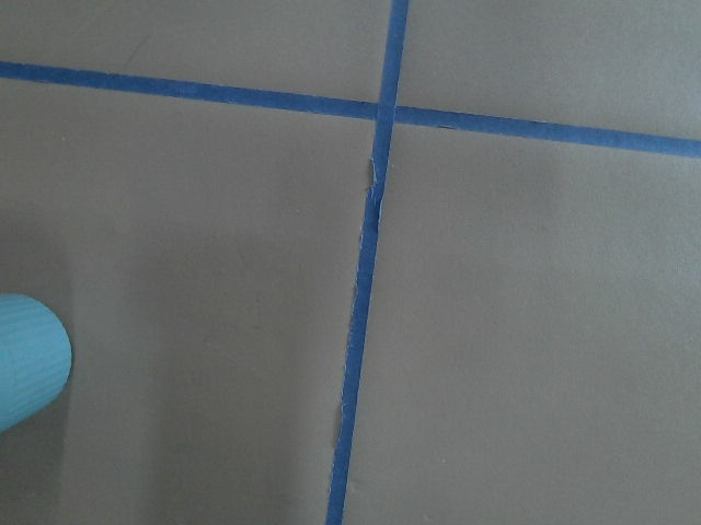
Prompt: I need the actual distance from the spot at pixel (93, 176) to the spot at pixel (578, 389), not the on-screen one.
Response: 322 millimetres

Prompt: please estimate depth for the spot at pixel (443, 353)
Response: 307 millimetres

Prompt: Tell me how far it is between the spot at pixel (445, 177) and the spot at pixel (22, 246).
Response: 264 millimetres

Prompt: Less than 700 millimetres between the lens and the spot at pixel (497, 458)? Answer yes or no.
Response: Yes

